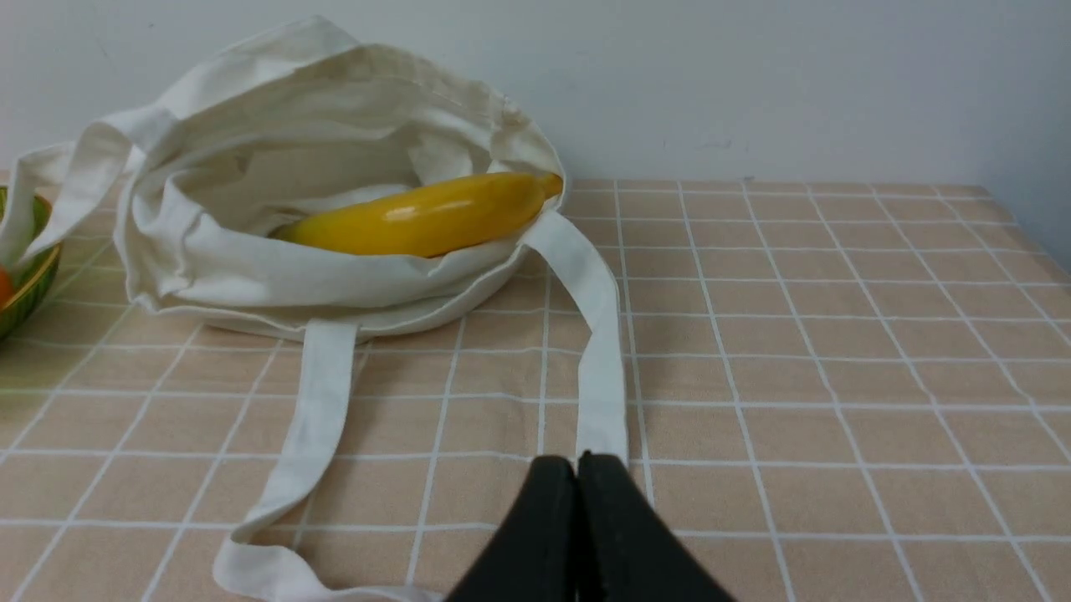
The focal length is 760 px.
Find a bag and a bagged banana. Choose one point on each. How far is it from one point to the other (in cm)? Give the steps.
Bag: at (252, 277), depth ≈ 38.5 cm
Bagged banana: at (418, 219), depth ≈ 40.7 cm
Difference across the image ≈ 8.7 cm
Depth difference = 40.7 - 38.5 = 2.2 cm
Total distance = sqrt(difference across the image^2 + depth difference^2) = sqrt(8.7^2 + 2.2^2) = 9.0 cm
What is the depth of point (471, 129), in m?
0.477
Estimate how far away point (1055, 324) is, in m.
0.461
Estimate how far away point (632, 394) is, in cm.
39.5
